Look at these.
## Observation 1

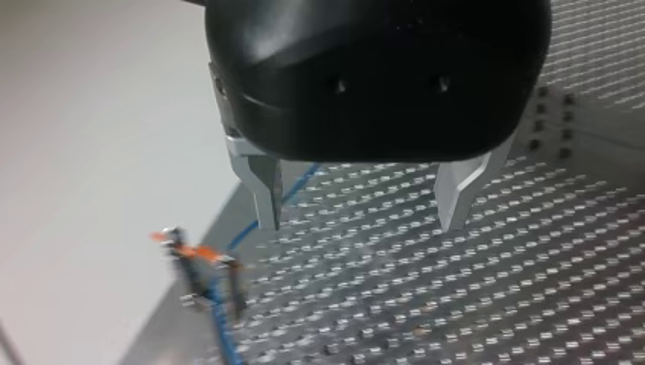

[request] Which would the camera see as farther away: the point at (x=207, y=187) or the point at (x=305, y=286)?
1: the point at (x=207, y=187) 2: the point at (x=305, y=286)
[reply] 1: the point at (x=207, y=187)
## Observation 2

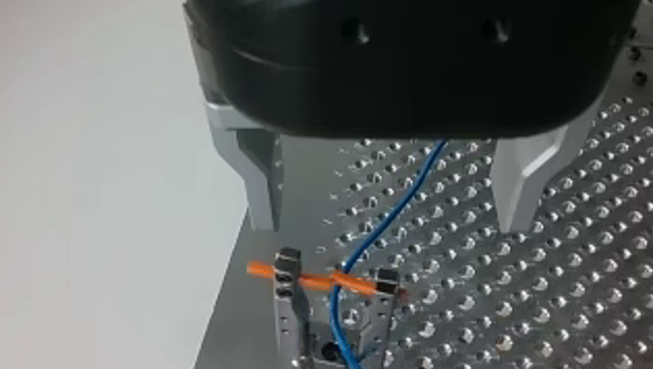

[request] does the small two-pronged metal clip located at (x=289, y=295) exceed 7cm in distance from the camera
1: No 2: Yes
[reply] 2: Yes
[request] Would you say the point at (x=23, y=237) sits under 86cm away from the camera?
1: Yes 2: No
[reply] 1: Yes
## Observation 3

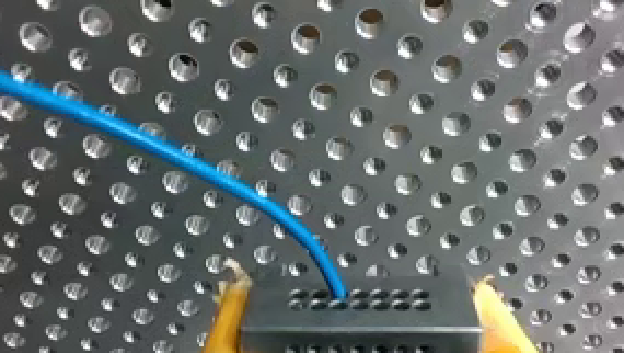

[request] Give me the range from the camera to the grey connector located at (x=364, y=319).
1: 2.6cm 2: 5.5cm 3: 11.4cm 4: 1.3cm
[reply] 3: 11.4cm
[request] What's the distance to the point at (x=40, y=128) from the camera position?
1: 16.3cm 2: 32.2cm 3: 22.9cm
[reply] 3: 22.9cm
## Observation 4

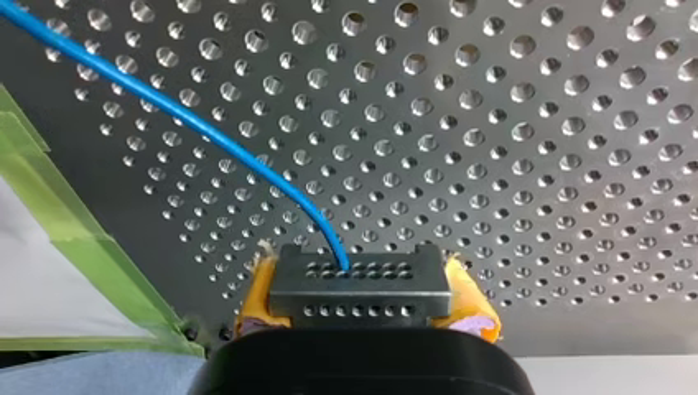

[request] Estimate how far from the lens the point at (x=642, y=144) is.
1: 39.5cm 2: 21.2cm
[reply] 2: 21.2cm
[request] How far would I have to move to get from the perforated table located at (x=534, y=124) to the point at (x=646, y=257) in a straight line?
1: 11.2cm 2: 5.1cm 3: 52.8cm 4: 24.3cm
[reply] 1: 11.2cm
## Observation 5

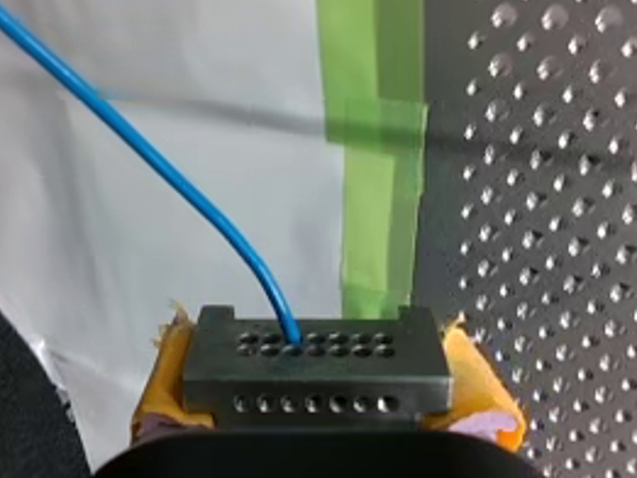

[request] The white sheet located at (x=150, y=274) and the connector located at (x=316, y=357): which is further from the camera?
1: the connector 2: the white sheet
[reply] 2: the white sheet
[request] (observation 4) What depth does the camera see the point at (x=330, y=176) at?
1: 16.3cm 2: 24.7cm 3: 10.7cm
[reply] 2: 24.7cm
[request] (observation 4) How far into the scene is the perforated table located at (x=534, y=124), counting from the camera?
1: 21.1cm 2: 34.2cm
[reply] 1: 21.1cm
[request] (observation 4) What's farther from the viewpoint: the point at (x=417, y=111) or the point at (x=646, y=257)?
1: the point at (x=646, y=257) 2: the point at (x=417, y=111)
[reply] 1: the point at (x=646, y=257)
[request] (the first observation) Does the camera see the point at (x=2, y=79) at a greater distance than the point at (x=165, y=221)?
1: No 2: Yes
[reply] 2: Yes
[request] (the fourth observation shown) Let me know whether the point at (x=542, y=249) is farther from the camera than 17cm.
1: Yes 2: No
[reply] 1: Yes
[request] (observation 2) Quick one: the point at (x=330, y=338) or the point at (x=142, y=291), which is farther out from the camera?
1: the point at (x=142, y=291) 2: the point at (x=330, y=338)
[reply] 1: the point at (x=142, y=291)
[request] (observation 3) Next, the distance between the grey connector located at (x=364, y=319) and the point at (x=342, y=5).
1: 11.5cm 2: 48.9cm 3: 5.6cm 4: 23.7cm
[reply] 1: 11.5cm
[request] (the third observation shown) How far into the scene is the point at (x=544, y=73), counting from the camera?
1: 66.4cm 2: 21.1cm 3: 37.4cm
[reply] 2: 21.1cm
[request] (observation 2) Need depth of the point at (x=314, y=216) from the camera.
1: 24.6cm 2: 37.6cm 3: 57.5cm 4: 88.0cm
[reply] 2: 37.6cm
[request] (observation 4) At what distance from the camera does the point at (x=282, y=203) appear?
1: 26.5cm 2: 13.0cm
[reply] 1: 26.5cm
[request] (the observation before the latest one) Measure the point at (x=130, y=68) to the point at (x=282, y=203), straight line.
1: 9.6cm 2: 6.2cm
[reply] 1: 9.6cm
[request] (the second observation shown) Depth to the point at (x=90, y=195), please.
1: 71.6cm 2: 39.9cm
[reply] 2: 39.9cm
